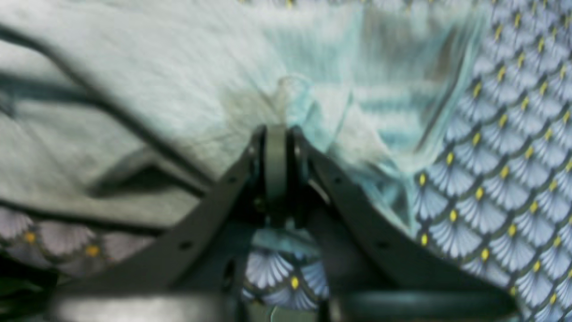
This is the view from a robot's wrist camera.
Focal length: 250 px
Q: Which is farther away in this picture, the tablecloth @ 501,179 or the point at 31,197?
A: The tablecloth @ 501,179, I'd say.
